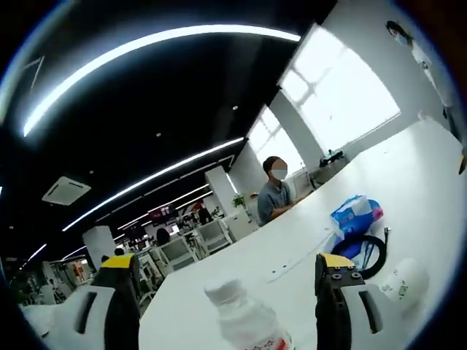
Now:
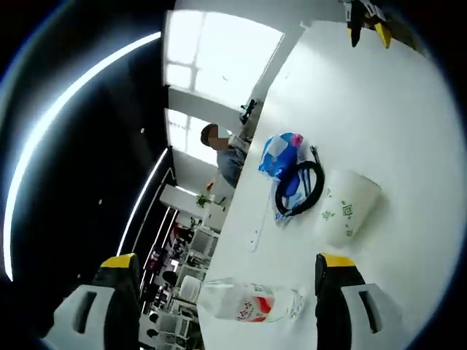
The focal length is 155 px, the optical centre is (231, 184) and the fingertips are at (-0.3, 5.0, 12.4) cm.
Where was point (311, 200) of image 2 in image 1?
[367, 274]
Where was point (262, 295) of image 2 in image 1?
[285, 339]
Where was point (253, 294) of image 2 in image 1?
[282, 336]
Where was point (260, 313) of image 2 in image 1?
out of view
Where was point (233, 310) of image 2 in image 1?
[249, 343]
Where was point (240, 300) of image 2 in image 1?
[266, 337]
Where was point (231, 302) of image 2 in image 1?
[254, 335]
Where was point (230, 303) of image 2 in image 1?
[251, 336]
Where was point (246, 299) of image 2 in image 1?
[273, 338]
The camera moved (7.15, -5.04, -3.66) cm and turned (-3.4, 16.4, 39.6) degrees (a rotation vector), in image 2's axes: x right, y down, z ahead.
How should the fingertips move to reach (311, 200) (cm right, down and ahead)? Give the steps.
Same point in image 1: (367, 274)
Lens distortion: too large to triangulate
Depth by eye ≈ 26.4 cm
Right of the camera ≈ 15.2 cm
Down from the camera ≈ 3.0 cm
From the fingertips = (right, down, depth) - fingertips = (15.2, 3.0, 26.4) - (-0.3, 5.0, 12.4) = (15.5, -2.0, 14.0) cm
Would closing now pinch that exact spot? no
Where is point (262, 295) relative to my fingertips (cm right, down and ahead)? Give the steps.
Same point in image 1: (285, 339)
Lens distortion: too large to triangulate
Depth by eye ≈ 15.0 cm
Right of the camera ≈ 3.8 cm
Down from the camera ≈ 13.6 cm
From the fingertips = (right, down, depth) - fingertips = (3.8, 13.6, 15.0) - (-0.3, 5.0, 12.4) = (4.1, 8.6, 2.6) cm
Would closing now pinch that exact spot? no
